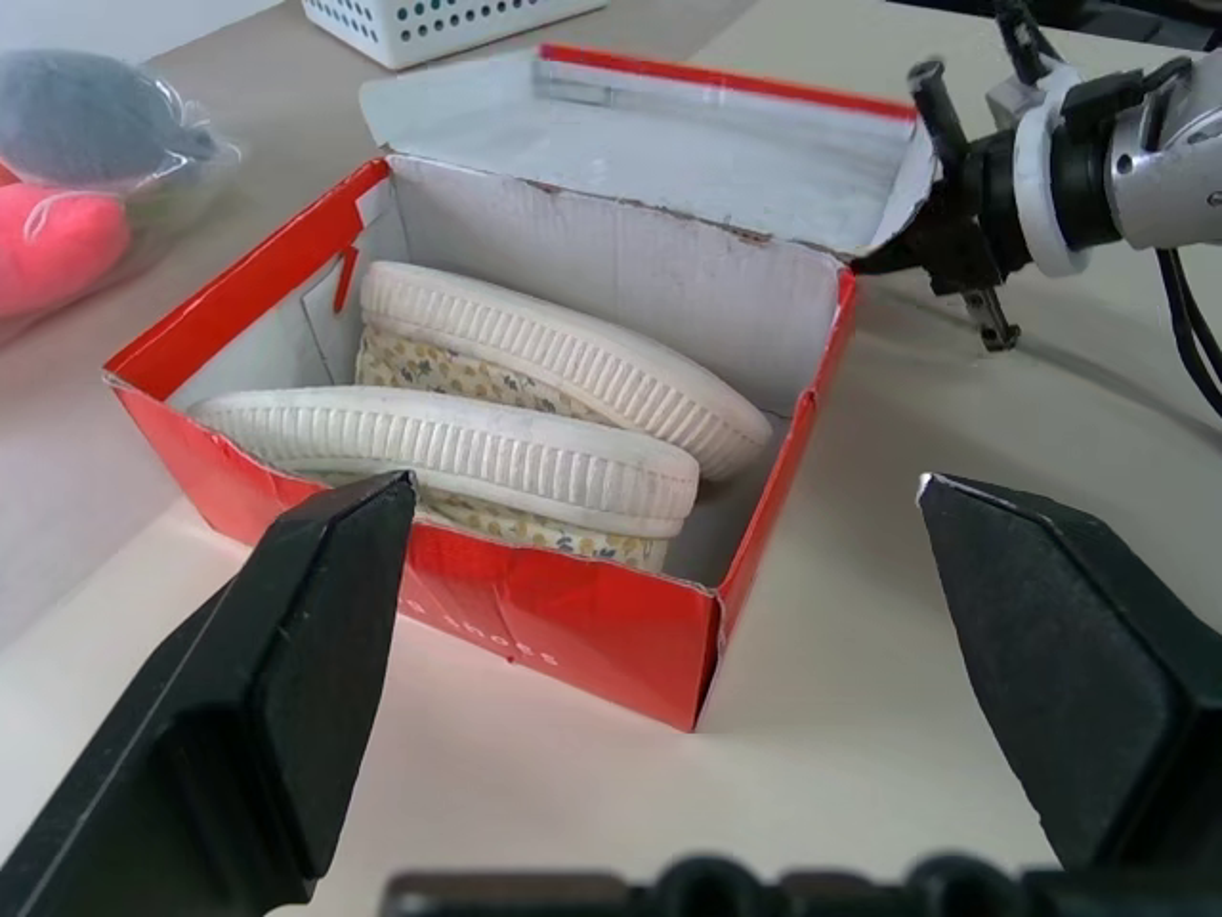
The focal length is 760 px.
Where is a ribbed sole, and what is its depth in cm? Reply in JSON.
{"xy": [621, 373], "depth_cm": 23.4}
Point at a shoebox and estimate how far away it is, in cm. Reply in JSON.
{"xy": [690, 205], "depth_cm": 26.0}
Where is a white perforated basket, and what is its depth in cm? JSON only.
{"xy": [401, 33], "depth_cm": 50.6}
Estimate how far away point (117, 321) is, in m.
0.342
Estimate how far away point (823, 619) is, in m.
0.244
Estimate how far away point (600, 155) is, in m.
0.294
